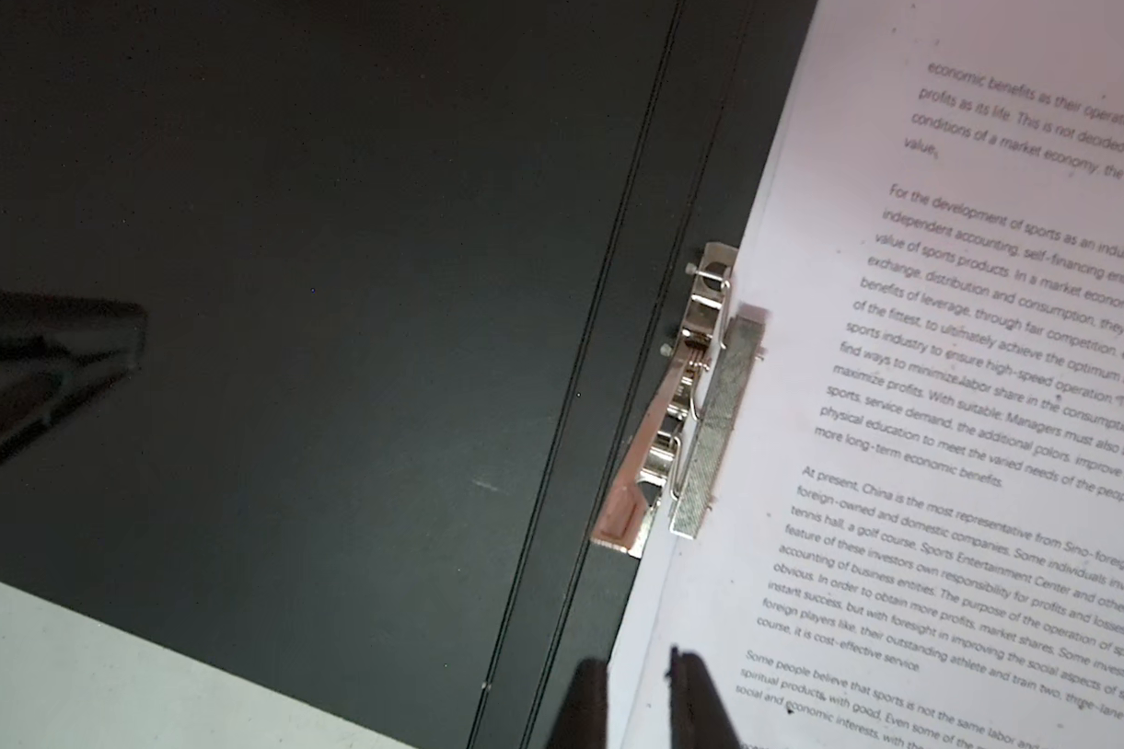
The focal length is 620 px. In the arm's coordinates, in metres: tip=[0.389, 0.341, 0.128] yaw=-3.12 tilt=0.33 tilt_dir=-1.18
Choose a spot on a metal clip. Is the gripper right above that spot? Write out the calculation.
Metal clip: pixel (689, 399)
Going straight down, the gripper lands at: (657, 519)
Error right in the image ≈ 0.006 m
Error up in the image ≈ 0.017 m
Image right, in the arm's axes = (cos(yaw), sin(yaw)) = (cos(-3.12), sin(-3.12)) = (-1.000, -0.022)
Image up, in the arm's axes = (-sin(yaw), cos(yaw)) = (0.022, -1.000)
Move = error right · image right + error up · image up = 0.006 · (-1.000, -0.022) + 0.017 · (0.022, -1.000) = (-0.006, -0.017) m
Target = tip + move = (0.389, 0.341) + (-0.006, -0.017) = (0.383, 0.324) m
Length of the move = √((-0.006)² + (-0.017)²) = 0.018 m
Lined up (within 0.02 m)? 0.018 < 0.02, so yes
